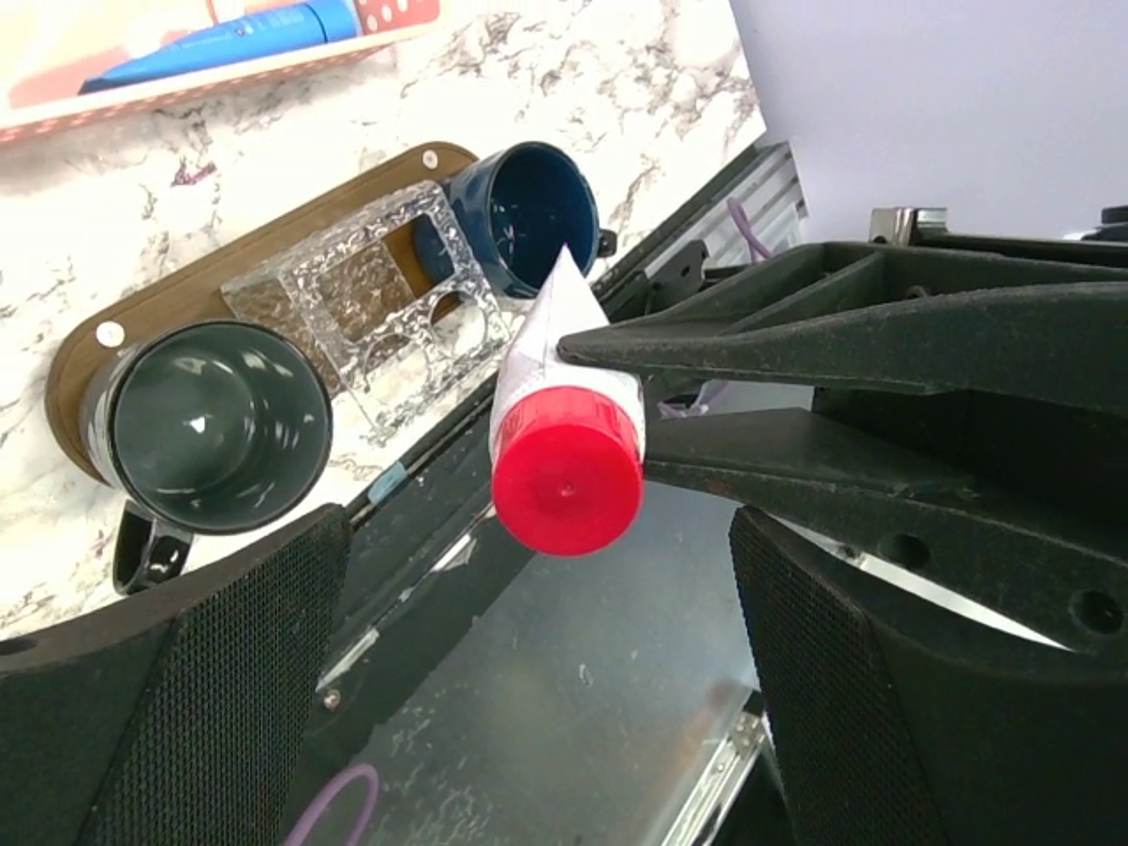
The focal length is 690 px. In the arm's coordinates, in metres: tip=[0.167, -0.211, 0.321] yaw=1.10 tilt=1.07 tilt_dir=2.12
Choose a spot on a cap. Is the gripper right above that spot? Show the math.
Cap: pixel (570, 462)
Where the gripper would land: (176, 457)
Gap right in the image ≈ -0.016 m, after correcting for the viewing angle (in raw pixels, the point is right of the landing spot)
Gap up in the image ≈ 0.014 m
Image right, in the arm's axes = (cos(yaw), sin(yaw)) = (cos(1.10), sin(1.10)) = (0.454, 0.891)
Image up, in the arm's axes = (-sin(yaw), cos(yaw)) = (-0.891, 0.454)
Move = gap right × image right + gap up × image up = -0.016 × (0.454, 0.891) + 0.014 × (-0.891, 0.454) = (-0.020, -0.008) m
New position = tip + move = (0.167, -0.211) + (-0.020, -0.008) = (0.147, -0.219) m
Length of the move = √((-0.020)² + (-0.008)²) = 0.022 m
Lined up (within 0.02 m)? 0.022 ≥ 0.02, so no
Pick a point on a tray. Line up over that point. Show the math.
Tray: pixel (185, 298)
Where the gripper would land: (176, 457)
Gap right in the image ≈ 0.007 m
Gap up in the image ≈ 0.082 m
Image right, in the arm's axes = (cos(yaw), sin(yaw)) = (cos(1.10), sin(1.10)) = (0.454, 0.891)
Image up, in the arm's axes = (-sin(yaw), cos(yaw)) = (-0.891, 0.454)
Move = gap right × image right + gap up × image up = 0.007 × (0.454, 0.891) + 0.082 × (-0.891, 0.454) = (-0.070, 0.043) m
New position = tip + move = (0.167, -0.211) + (-0.070, 0.043) = (0.097, -0.168) m
Length of the move = √((-0.070)² + 0.043²) = 0.082 m
Already lined up (within 0.02 m)? 0.082 ≥ 0.02, so no
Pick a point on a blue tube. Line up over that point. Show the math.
Blue tube: pixel (237, 44)
Where the gripper would land: (176, 457)
Gap right in the image ≈ 0.025 m
Gap up in the image ≈ 0.209 m
Image right, in the arm's axes = (cos(yaw), sin(yaw)) = (cos(1.10), sin(1.10)) = (0.454, 0.891)
Image up, in the arm's axes = (-sin(yaw), cos(yaw)) = (-0.891, 0.454)
Move = gap right × image right + gap up × image up = 0.025 × (0.454, 0.891) + 0.209 × (-0.891, 0.454) = (-0.175, 0.117) m
New position = tip + move = (0.167, -0.211) + (-0.175, 0.117) = (-0.008, -0.094) m
Length of the move = √((-0.175)² + 0.117²) = 0.211 m
Already lined up (within 0.02 m)? 0.211 ≥ 0.02, so no
